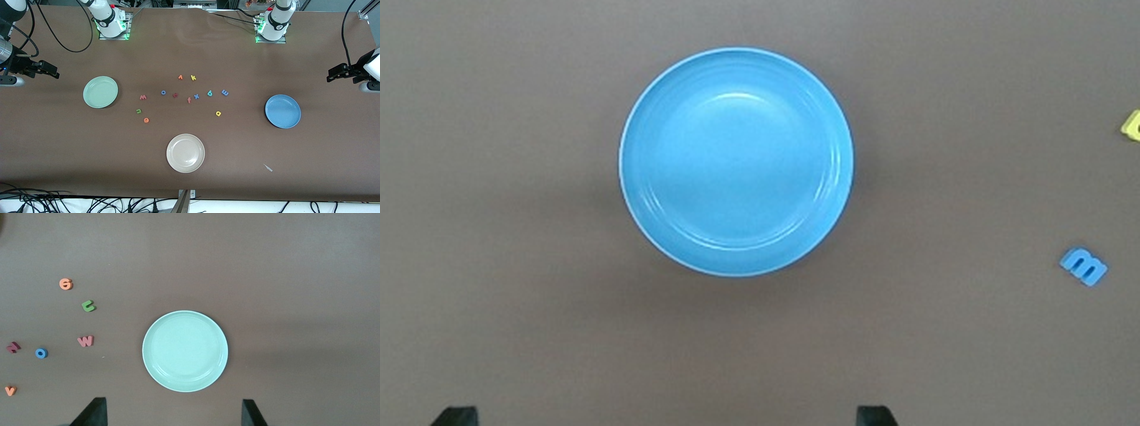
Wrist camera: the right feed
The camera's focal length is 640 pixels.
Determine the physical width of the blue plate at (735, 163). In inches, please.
8 in.
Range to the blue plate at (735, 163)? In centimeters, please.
56 cm.
